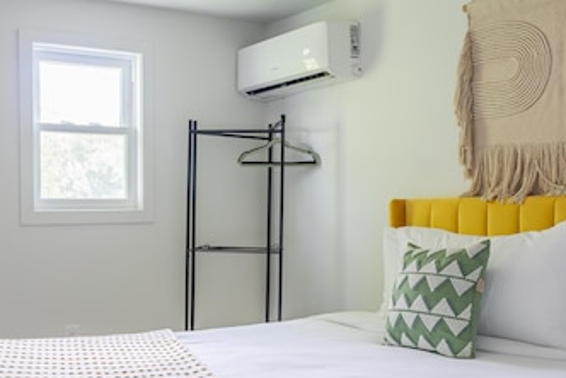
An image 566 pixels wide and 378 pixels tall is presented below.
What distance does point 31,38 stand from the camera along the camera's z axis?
4116 mm

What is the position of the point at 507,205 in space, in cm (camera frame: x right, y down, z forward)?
(95, 7, 325)

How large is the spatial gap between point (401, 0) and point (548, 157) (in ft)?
4.07

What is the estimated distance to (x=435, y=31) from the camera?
375 centimetres

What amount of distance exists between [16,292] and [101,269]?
1.62 feet

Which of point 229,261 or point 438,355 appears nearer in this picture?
point 438,355

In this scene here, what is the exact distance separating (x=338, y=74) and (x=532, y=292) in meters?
1.90

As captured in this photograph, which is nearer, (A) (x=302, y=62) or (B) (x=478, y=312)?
(B) (x=478, y=312)

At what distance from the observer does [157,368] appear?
224 cm

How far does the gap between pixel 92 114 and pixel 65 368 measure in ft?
8.19

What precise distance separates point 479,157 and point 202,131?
1.73 metres

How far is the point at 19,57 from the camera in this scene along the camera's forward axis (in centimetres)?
409

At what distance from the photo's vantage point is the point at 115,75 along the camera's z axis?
14.9ft

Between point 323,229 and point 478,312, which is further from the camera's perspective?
point 323,229

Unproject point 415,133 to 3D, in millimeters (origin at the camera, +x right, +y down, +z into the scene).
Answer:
(659, -275, 3831)

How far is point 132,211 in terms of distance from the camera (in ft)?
14.5

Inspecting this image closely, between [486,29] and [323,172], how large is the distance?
4.48 feet

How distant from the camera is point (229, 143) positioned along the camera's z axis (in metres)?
4.82

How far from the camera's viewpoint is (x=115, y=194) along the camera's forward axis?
4.48m

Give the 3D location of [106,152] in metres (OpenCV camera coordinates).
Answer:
(-1.05, -0.22, 4.47)

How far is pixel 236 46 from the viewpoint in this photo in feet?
15.9
